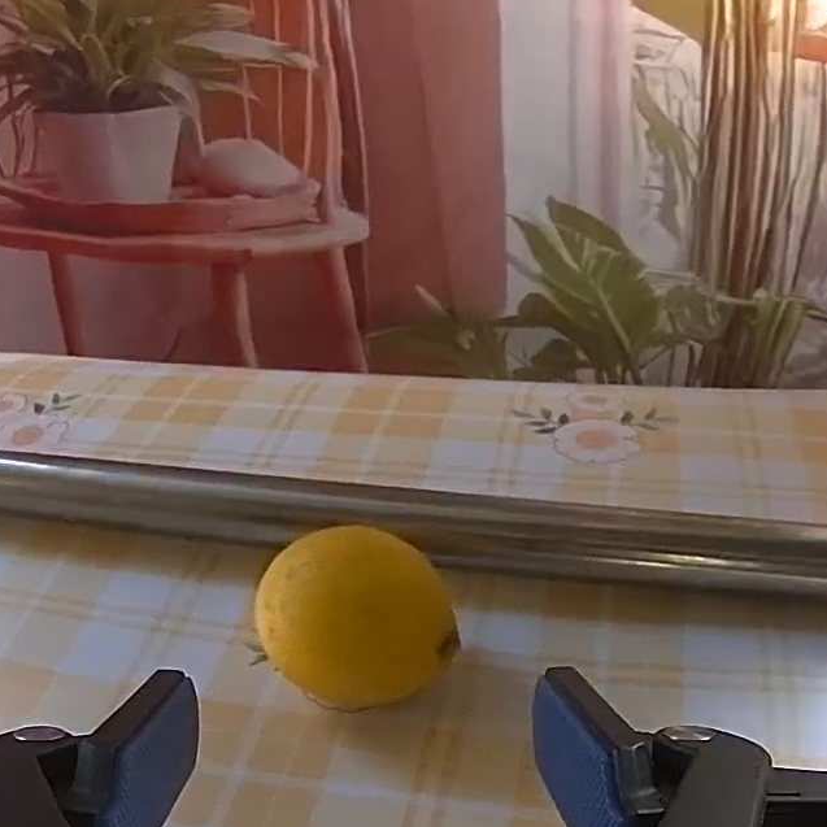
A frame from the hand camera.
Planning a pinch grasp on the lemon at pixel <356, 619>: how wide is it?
6.0 centimetres
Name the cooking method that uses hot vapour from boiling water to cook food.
Steaming
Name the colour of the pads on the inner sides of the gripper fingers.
The pads on the gripper fingers are blue.
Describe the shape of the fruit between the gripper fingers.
The fruit is a rounded oval.
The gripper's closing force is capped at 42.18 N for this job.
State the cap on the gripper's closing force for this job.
42.18 N
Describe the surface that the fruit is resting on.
The fruit is resting on a surface with a checked pattern and printed flowers.
